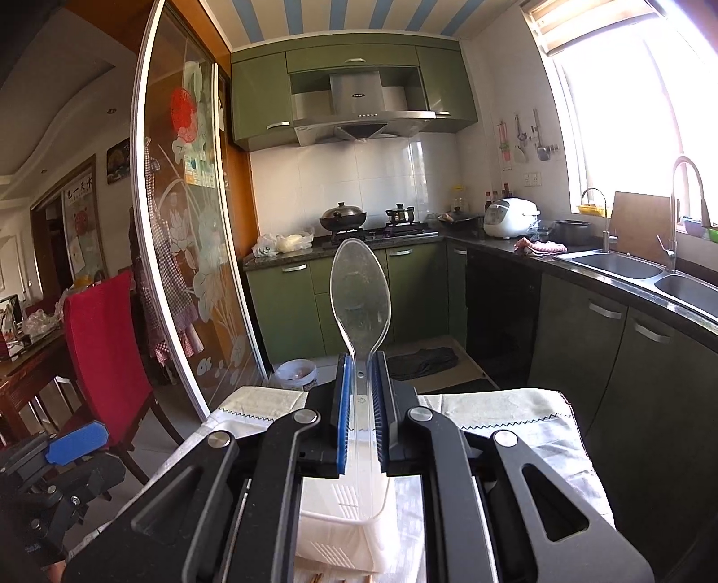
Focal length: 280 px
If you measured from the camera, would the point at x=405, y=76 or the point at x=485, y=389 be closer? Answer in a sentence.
Of the point at x=405, y=76 and the point at x=485, y=389, the lower depth value goes to the point at x=485, y=389.

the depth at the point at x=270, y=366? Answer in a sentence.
The distance from the camera to the point at x=270, y=366 is 1.82 metres.

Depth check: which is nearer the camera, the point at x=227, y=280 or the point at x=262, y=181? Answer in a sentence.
Of the point at x=262, y=181 and the point at x=227, y=280, the one nearer the lens is the point at x=227, y=280.

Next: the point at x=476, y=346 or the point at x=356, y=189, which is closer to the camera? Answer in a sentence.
Of the point at x=476, y=346 and the point at x=356, y=189, the one in front from the camera's view is the point at x=476, y=346.

